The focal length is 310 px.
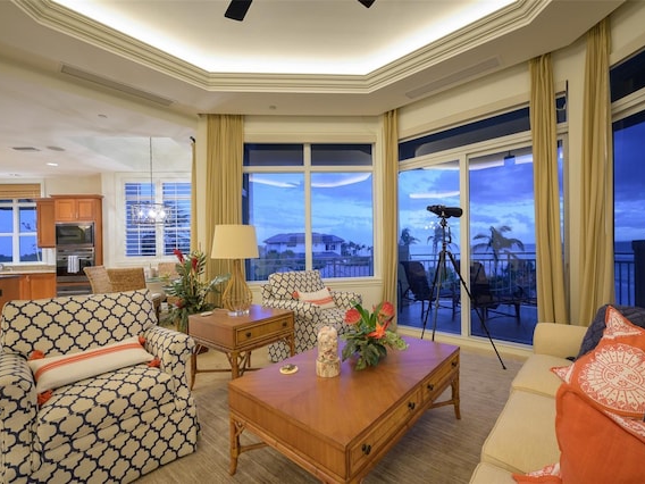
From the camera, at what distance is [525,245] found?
126 inches

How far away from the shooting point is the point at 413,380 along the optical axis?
5.15 ft

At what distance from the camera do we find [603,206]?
7.93 ft

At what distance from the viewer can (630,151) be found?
2380mm

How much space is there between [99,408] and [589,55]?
4.16 metres

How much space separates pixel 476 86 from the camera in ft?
11.0

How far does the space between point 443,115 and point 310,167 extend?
1828 mm

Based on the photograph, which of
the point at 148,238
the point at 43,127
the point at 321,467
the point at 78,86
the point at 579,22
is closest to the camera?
the point at 321,467

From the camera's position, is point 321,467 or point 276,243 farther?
point 276,243

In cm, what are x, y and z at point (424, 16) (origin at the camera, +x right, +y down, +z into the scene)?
(90, -198, 269)

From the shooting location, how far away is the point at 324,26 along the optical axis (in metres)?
2.83

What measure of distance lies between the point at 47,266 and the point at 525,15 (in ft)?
28.3

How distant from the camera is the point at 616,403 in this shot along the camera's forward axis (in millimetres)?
1173

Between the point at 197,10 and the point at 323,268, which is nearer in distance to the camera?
the point at 197,10

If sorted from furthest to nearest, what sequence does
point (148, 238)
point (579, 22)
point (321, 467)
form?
point (148, 238)
point (579, 22)
point (321, 467)

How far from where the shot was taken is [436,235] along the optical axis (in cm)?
387

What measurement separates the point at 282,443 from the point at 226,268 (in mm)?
2988

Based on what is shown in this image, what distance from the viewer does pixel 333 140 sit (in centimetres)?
420

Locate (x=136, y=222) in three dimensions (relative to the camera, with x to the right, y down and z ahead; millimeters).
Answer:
(-3092, -331, 5288)

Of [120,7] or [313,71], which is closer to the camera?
[120,7]

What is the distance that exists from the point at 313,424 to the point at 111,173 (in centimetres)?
696

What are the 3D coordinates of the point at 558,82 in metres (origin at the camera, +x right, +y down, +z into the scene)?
(2.21, -1.50, 2.83)

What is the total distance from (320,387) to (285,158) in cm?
349
